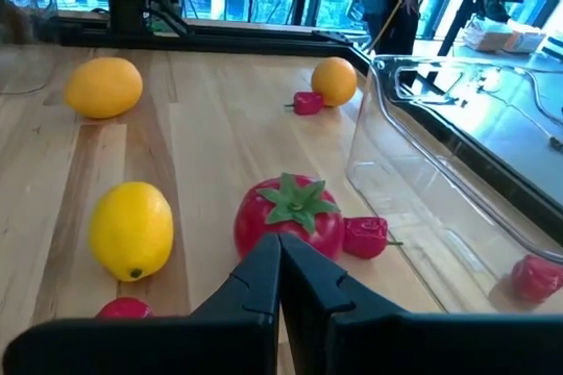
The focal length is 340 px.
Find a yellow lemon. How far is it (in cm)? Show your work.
Location: (132, 218)
Opposite edges: (130, 182), (130, 280)
Span in pixels = 280 - 182 = 98 px
True span: about 6.1 cm
Distance = focal length * true span / span in pixels = 340 * 6.1 / 98 = 21.2 cm
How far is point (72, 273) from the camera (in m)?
0.213
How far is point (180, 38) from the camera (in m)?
0.526
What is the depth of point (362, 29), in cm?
305.4
